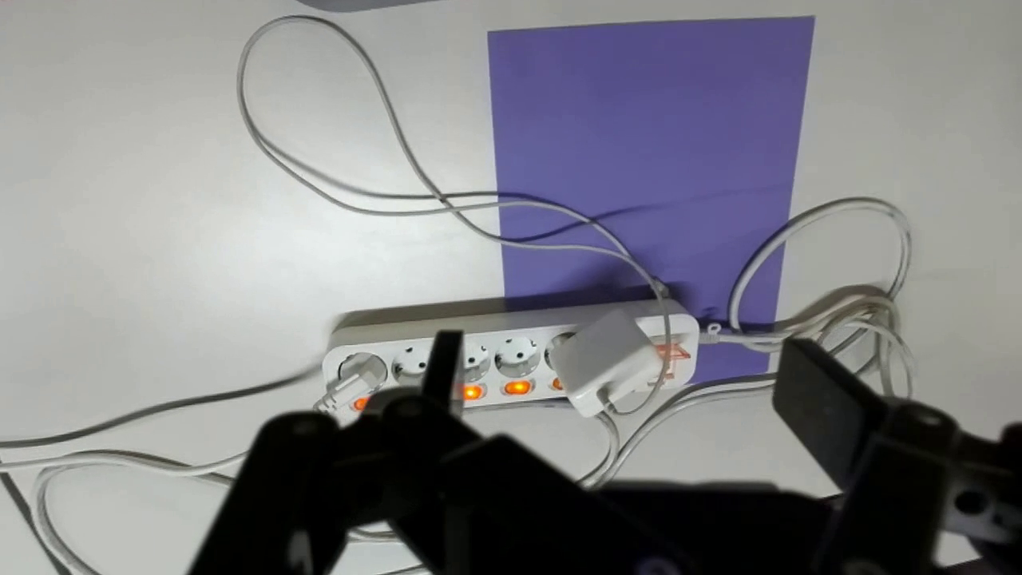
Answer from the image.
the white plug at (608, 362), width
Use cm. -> approximately 7.1 centimeters
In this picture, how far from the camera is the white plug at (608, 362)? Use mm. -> approximately 424 millimeters
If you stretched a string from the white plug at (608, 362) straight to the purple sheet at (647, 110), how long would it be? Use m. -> approximately 0.206 meters
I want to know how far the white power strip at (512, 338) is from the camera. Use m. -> approximately 0.491 meters
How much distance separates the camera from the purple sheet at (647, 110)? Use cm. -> approximately 47.1 centimeters
